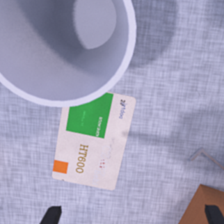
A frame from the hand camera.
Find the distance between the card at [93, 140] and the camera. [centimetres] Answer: Relative to the camera, the card at [93, 140] sits at a depth of 23.1 cm.
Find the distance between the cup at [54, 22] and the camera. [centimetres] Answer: Relative to the camera, the cup at [54, 22] sits at a depth of 19.5 cm.
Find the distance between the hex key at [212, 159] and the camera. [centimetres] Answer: Relative to the camera, the hex key at [212, 159] sits at a depth of 22.7 cm.
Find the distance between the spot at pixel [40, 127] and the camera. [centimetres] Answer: Relative to the camera, the spot at pixel [40, 127] sits at a depth of 23.1 cm.
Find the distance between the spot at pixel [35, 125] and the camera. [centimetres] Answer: Relative to the camera, the spot at pixel [35, 125] sits at a depth of 23.1 cm.
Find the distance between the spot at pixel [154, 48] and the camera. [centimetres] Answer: Relative to the camera, the spot at pixel [154, 48] sits at a depth of 20.0 cm.
